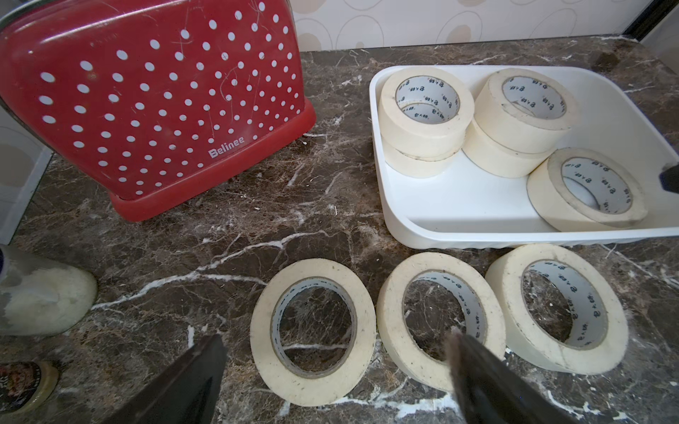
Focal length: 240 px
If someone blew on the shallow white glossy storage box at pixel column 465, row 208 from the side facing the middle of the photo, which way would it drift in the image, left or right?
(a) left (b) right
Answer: b
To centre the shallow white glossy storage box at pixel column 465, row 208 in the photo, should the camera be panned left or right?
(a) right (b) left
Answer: a
